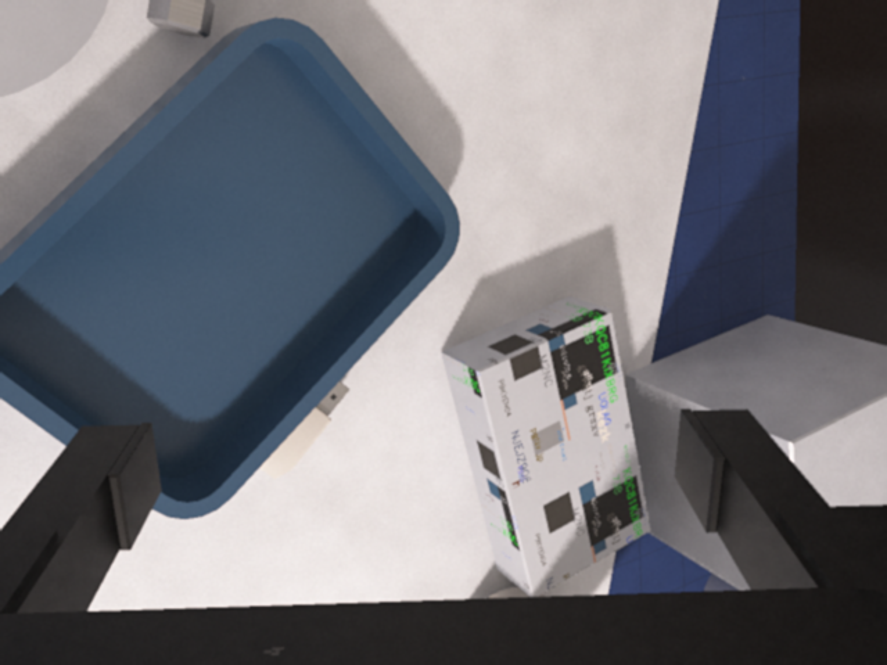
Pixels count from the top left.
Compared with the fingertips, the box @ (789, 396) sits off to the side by 13.8 centimetres to the right.
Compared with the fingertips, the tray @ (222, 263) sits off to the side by 6.1 centimetres to the left.
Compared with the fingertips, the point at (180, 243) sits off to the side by 7.2 centimetres to the left.
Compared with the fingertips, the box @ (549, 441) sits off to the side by 4.9 centimetres to the right.
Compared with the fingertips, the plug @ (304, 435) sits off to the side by 3.8 centimetres to the left.
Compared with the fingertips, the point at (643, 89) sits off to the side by 9.0 centimetres to the right.
